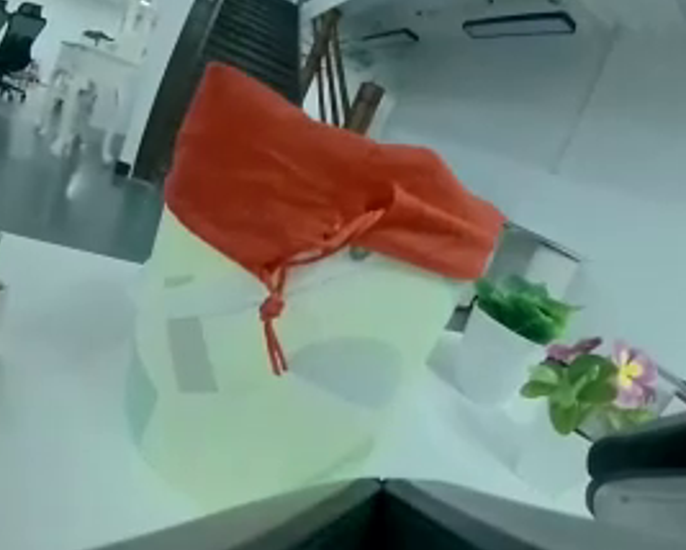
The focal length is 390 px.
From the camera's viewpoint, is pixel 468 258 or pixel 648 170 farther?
pixel 648 170

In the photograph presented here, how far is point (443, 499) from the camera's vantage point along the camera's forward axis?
0.090 metres

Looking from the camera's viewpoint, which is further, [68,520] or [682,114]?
[682,114]

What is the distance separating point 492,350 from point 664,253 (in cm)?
224.8

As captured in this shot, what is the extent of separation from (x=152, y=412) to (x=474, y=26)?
11.347 ft

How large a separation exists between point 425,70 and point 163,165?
115.16 inches

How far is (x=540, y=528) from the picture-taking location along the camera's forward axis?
2.61 inches

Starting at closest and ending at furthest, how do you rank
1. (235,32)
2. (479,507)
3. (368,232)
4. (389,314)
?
(479,507)
(368,232)
(389,314)
(235,32)

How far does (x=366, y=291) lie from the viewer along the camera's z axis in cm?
14.9

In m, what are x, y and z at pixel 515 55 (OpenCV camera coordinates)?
(1.468, -1.938, 2.935)

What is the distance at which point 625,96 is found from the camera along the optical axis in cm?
213.0

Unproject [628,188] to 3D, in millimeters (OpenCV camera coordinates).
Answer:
(1801, -565, 2071)

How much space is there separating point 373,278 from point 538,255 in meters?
2.430

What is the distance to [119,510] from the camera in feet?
0.522

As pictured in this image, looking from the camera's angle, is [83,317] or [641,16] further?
[641,16]

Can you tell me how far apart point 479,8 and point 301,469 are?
3786 millimetres

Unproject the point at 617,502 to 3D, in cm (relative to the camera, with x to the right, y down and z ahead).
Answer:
(14.6, 12.3, 16.0)

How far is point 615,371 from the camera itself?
10.36 inches

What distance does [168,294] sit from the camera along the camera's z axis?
164mm

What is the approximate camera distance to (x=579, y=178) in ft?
7.753

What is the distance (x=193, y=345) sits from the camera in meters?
0.161

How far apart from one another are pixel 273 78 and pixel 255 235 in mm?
4068

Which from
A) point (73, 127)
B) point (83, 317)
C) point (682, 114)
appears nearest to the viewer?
point (83, 317)
